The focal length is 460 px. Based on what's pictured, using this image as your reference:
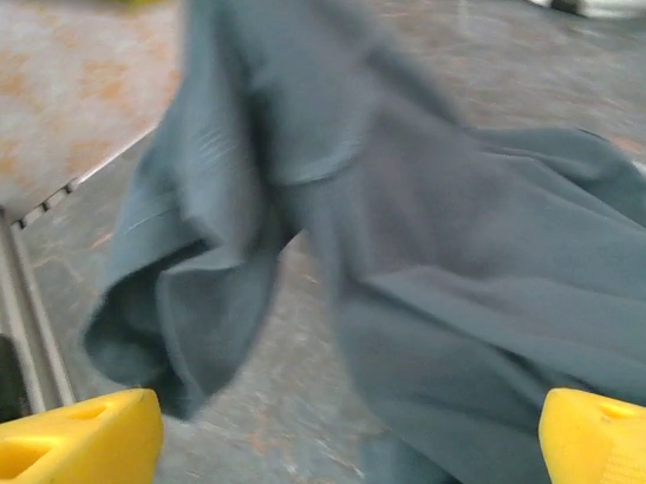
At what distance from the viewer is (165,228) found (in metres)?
0.163

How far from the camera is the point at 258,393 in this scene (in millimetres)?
292

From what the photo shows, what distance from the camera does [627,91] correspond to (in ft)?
1.051

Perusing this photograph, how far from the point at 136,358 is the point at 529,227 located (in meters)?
0.207

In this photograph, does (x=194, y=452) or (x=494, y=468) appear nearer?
(x=494, y=468)

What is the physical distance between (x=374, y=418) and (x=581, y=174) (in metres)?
0.191

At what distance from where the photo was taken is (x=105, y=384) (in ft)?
1.111

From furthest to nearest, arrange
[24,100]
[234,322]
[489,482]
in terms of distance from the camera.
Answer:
[24,100] → [489,482] → [234,322]

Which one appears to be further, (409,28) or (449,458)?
(409,28)

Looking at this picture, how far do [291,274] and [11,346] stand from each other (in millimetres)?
244

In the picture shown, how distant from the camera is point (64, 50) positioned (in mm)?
498

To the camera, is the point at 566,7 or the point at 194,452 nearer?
the point at 194,452

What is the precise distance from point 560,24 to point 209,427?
0.420m

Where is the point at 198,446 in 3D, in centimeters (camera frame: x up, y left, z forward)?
(-12.5, 7.6, 28.6)

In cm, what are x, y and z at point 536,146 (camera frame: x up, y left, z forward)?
(6.2, -13.9, 29.2)

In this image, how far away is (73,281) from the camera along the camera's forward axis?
412 millimetres

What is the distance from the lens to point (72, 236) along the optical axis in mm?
450

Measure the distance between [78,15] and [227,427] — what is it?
448mm

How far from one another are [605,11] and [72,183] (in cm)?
54.2

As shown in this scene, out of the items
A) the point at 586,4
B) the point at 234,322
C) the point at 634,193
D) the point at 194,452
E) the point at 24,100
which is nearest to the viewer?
the point at 234,322

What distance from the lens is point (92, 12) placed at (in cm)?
49.3

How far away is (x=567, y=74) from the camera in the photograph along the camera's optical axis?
0.349 meters

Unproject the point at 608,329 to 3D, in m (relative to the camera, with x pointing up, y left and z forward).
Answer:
(-0.041, -0.134, 0.208)
